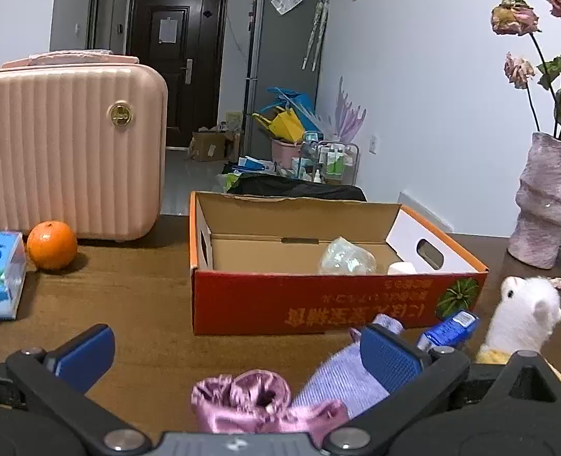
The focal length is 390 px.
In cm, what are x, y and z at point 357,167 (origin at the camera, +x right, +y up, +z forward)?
(43.3, 33.9, 211.9)

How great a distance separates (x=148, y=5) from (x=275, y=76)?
237.6 cm

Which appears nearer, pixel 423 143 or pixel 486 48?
pixel 486 48

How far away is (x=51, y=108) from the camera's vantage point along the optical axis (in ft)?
1.280

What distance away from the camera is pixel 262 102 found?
2.895m

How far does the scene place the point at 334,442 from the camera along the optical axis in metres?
0.060

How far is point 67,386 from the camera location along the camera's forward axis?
0.232ft

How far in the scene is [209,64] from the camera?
435.0cm

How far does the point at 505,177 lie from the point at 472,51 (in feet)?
1.497

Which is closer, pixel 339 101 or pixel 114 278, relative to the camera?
pixel 114 278

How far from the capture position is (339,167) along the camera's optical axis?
1987 mm

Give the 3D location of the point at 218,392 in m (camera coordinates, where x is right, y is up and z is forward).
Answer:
(-0.041, -0.112, 0.244)

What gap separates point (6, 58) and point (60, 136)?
2.479 m

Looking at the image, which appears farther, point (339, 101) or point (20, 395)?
point (339, 101)

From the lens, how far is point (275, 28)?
2707 mm

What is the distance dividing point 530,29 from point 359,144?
5.693 feet

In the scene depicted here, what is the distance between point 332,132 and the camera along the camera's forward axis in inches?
101.57

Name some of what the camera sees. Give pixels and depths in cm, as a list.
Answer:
- cardboard box [323, 300]: 35.3 cm
- ribbed lilac sock [339, 378]: 26.2 cm
- worktop [148, 295]: 39.2 cm
- glossy pink satin scrunchie [241, 398]: 23.4 cm
